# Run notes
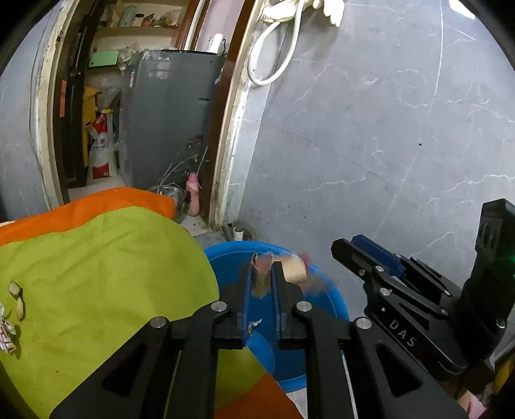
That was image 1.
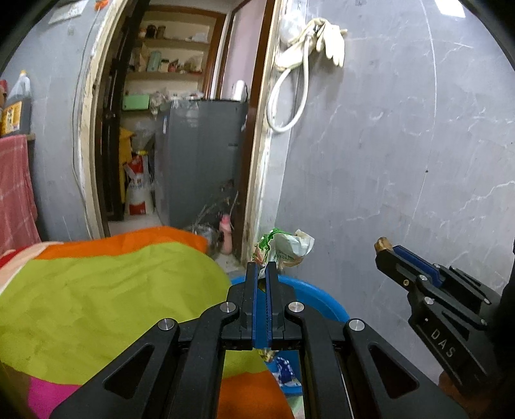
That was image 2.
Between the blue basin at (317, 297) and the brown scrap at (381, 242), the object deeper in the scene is the blue basin.
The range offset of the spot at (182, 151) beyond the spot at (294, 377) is 57.8 cm.
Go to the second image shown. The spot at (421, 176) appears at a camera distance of 39.5 cm.
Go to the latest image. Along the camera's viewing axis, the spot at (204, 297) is 20.7 cm out.
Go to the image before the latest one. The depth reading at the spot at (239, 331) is 6.6 cm.
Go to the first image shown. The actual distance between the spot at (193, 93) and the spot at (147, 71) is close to 28.4 cm.
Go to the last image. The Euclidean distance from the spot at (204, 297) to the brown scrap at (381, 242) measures 19.1 cm.
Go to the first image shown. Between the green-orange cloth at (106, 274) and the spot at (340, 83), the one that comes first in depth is the green-orange cloth at (106, 274).
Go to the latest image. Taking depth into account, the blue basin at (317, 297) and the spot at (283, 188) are 61.6 cm apart.
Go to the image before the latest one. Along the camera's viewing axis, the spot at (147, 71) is 61.2 cm out.
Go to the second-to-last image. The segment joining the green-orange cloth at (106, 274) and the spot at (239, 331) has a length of 13.3 cm.
